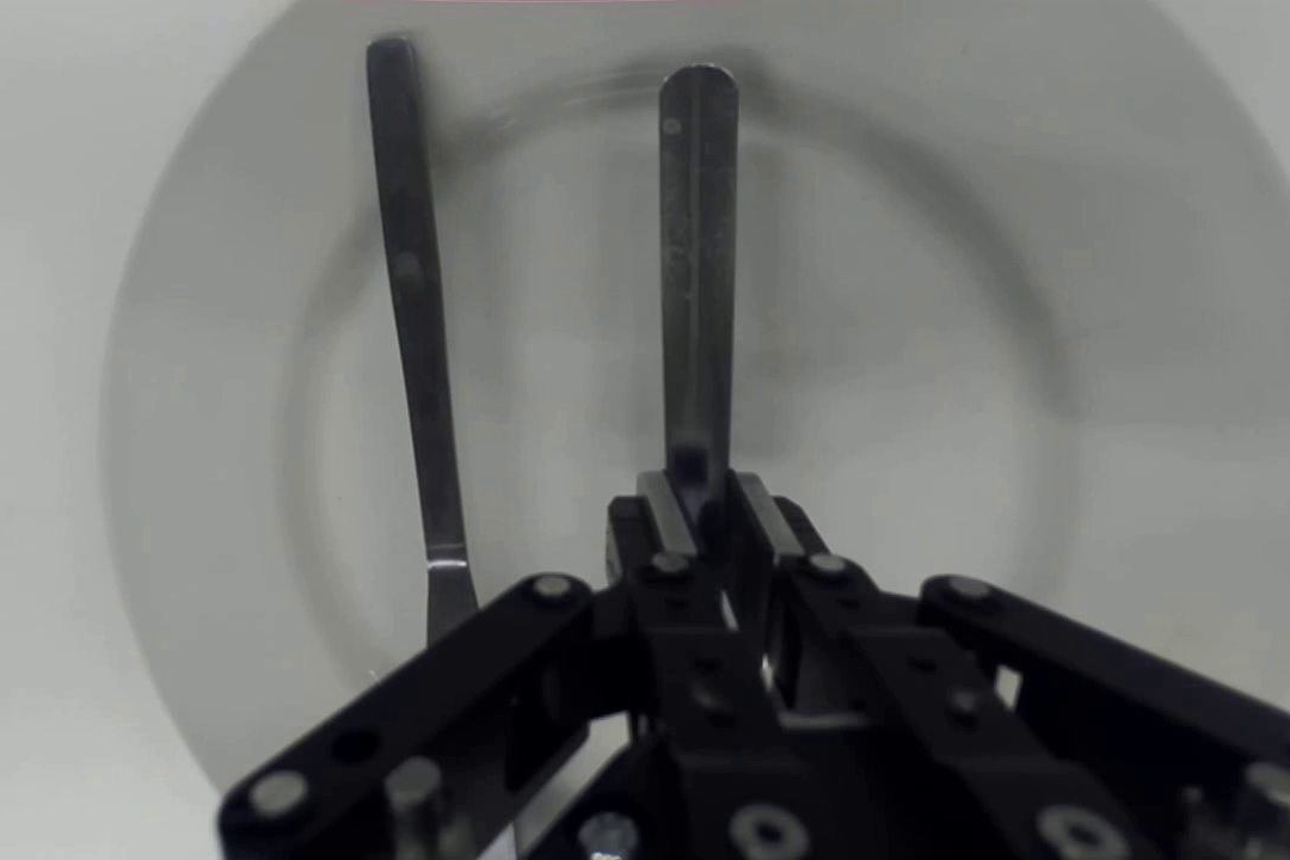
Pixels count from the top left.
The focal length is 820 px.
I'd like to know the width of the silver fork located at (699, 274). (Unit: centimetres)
1.5 centimetres
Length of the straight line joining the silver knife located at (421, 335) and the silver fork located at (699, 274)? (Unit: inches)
2.4 inches
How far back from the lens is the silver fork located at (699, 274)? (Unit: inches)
6.5 inches
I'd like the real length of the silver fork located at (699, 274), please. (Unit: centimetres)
9.0 centimetres
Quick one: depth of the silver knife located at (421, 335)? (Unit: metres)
0.178 metres
